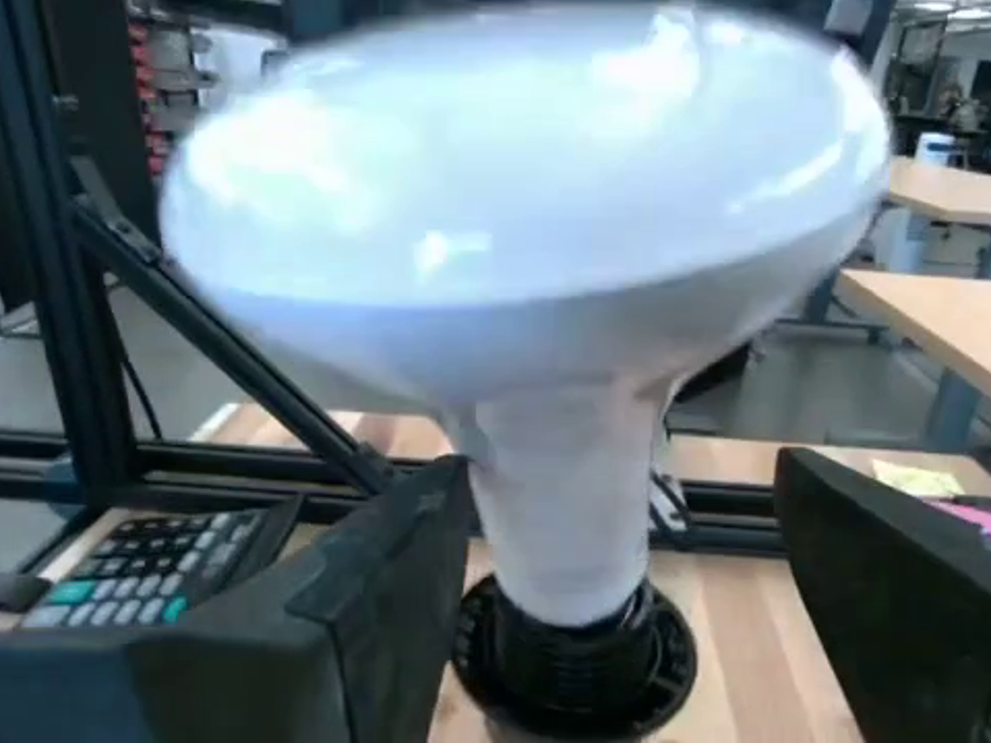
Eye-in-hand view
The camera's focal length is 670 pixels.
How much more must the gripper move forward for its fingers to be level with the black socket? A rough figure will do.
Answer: 21 mm.
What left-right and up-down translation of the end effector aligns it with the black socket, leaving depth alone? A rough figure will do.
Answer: Left by 3 mm, then down by 65 mm.
